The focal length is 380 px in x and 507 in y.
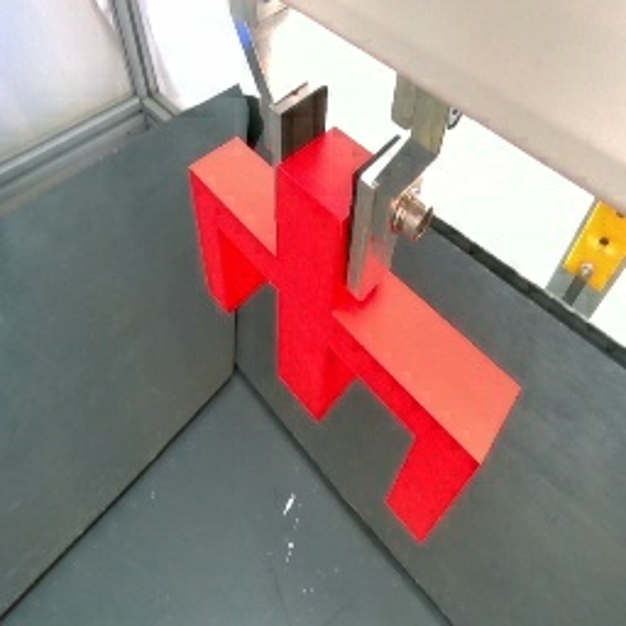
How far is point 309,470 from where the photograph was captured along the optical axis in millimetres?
382

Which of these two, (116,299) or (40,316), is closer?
(40,316)

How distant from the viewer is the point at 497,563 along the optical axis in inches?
11.71

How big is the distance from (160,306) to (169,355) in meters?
0.038

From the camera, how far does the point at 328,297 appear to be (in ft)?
0.465

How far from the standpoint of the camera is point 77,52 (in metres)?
0.679

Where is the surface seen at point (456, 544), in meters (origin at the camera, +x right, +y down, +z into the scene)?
(0.124, 0.141, 0.312)

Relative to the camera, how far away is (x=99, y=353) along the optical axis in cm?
35.0

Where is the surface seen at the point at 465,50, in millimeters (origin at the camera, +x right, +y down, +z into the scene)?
(28, -35, 66)

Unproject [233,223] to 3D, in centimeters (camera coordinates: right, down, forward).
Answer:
(-3.3, -3.1, 17.4)

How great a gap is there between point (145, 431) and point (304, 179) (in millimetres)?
313

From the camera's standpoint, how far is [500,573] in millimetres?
296

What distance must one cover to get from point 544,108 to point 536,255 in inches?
12.93

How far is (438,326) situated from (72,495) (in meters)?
0.343

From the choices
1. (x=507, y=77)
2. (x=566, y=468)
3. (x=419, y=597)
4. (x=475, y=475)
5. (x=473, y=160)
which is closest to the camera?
(x=507, y=77)

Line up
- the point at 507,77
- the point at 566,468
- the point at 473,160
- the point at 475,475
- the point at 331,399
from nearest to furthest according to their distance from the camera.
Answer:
the point at 507,77 → the point at 331,399 → the point at 566,468 → the point at 475,475 → the point at 473,160

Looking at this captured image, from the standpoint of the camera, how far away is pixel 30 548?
0.321 metres

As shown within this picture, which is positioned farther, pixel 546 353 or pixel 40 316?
pixel 40 316

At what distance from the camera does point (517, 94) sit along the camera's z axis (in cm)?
6.3

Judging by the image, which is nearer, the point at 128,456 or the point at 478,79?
the point at 478,79

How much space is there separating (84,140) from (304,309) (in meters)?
0.711

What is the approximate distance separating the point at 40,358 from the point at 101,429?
0.069 m

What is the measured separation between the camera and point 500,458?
30.0cm
